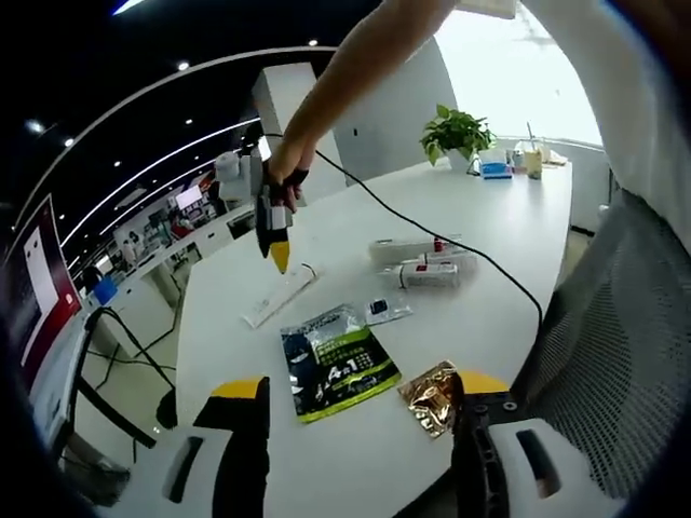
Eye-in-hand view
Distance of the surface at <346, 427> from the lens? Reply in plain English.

Roughly 0.178 meters from the viewpoint.

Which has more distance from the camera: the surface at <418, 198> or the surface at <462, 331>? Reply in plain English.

The surface at <418, 198> is the more distant one.

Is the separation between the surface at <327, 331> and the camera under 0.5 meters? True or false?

true

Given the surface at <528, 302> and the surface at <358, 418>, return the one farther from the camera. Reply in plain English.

That's the surface at <528, 302>.

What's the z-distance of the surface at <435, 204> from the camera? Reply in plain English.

Maybe 0.643 meters.

